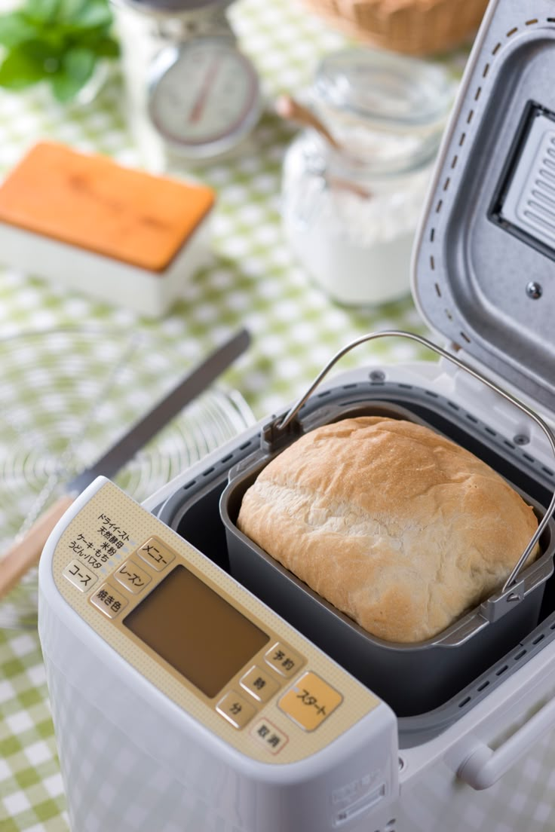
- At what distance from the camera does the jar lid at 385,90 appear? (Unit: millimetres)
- about 1149 mm
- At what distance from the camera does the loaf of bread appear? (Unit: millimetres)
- about 742 mm
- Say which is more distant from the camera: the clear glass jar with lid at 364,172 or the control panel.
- the clear glass jar with lid
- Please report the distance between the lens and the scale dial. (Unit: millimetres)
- about 1225 mm
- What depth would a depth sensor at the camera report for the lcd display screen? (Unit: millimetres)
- about 709 mm
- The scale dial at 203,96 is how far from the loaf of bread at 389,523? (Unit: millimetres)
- about 572 mm
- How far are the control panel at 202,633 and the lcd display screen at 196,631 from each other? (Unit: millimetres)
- about 3 mm
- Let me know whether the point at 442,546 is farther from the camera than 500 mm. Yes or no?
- yes
